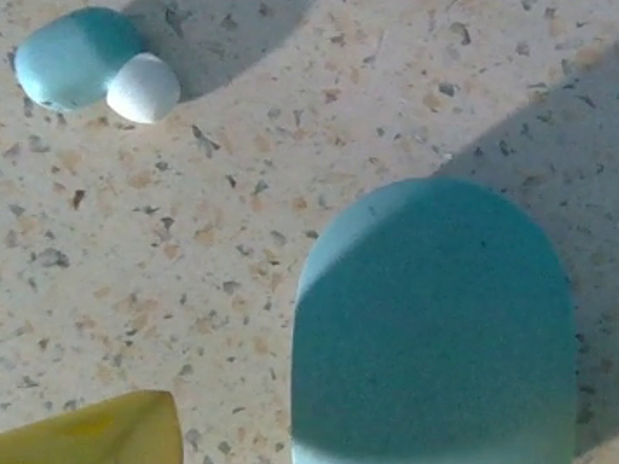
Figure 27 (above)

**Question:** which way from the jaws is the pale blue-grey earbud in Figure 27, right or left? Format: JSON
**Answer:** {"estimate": "left"}

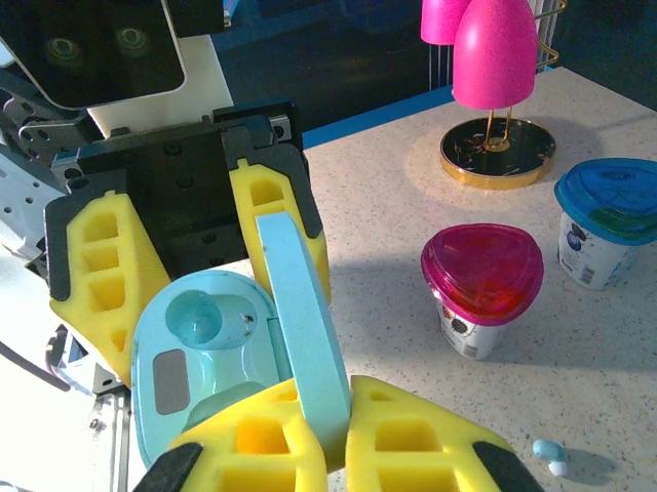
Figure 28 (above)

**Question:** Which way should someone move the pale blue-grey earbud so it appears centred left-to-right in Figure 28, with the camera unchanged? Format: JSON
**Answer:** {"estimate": "left"}

